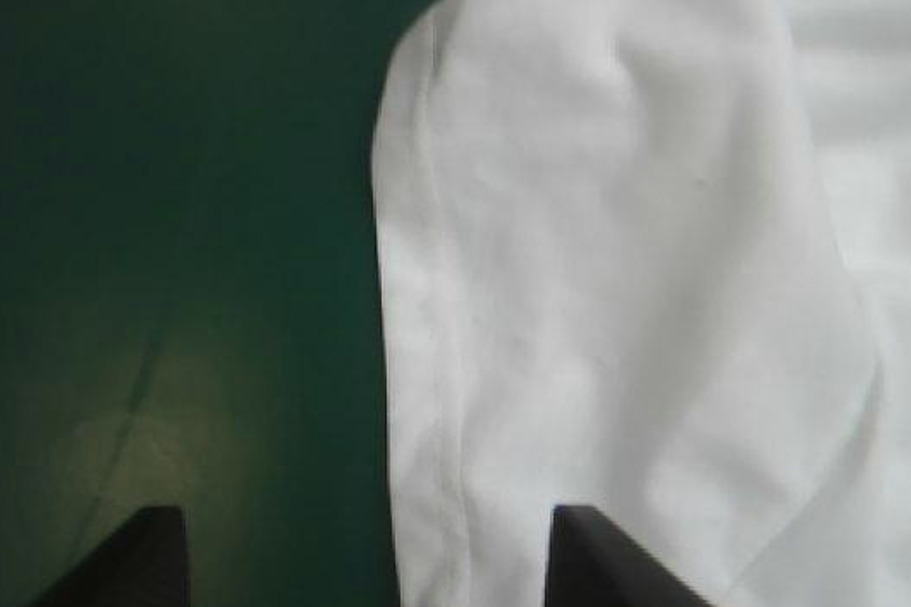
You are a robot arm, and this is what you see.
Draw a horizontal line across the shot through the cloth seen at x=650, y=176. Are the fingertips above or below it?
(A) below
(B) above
A
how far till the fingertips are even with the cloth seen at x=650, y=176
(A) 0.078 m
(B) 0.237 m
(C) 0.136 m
C
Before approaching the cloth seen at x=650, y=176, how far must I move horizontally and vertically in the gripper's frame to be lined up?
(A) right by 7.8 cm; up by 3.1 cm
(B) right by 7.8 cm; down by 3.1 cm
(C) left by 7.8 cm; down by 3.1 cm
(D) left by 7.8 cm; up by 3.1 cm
A
